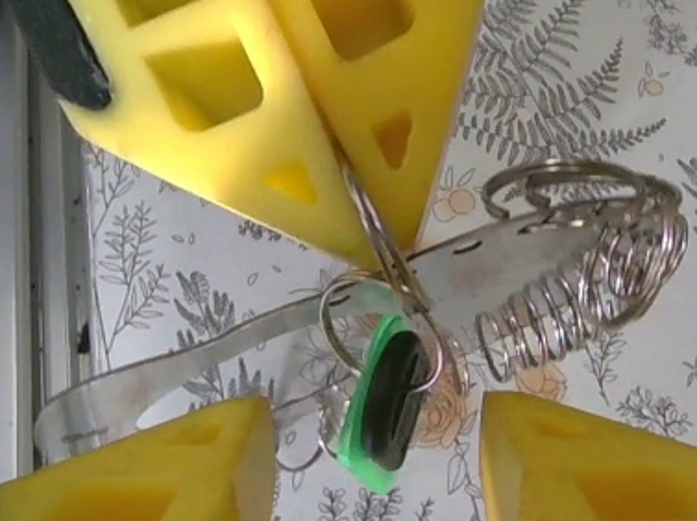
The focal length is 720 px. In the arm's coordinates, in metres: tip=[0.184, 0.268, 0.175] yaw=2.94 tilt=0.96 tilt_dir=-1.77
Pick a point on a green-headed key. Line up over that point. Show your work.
Green-headed key: at (392, 401)
Spot straight below the gripper: (378, 430)
Offset right in the picture ≈ 0.002 m
Offset up in the picture ≈ 0.004 m
Picture right, in the arm's axes = (cos(yaw), sin(yaw)) = (cos(2.94), sin(2.94)) = (-0.980, 0.200)
Picture up, in the arm's axes = (-sin(yaw), cos(yaw)) = (-0.200, -0.980)
Move = offset right × picture right + offset up × picture up = 0.002 × (-0.980, 0.200) + 0.004 × (-0.200, -0.980) = (-0.003, -0.004) m
Goal = tip + move = (0.184, 0.268) + (-0.003, -0.004) = (0.181, 0.264) m
Length of the move = √((-0.003)² + (-0.004)²) = 0.005 m
Already lined up (within 0.02 m)? 0.005 < 0.02, so yes
